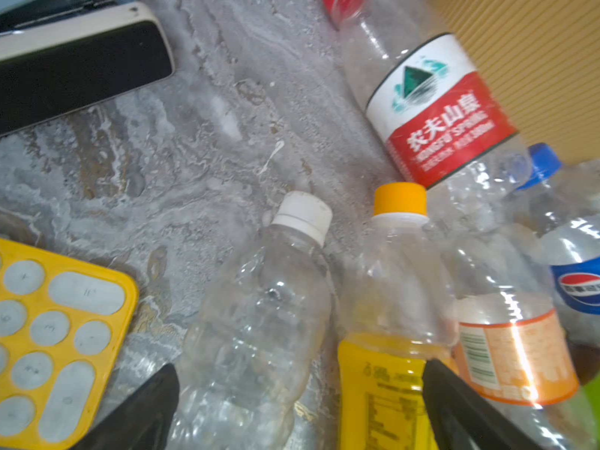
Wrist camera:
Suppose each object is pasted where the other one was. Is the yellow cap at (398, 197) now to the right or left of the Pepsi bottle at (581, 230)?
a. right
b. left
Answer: a. right
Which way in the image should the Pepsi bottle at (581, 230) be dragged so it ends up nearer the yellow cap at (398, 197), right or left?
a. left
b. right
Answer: a. left
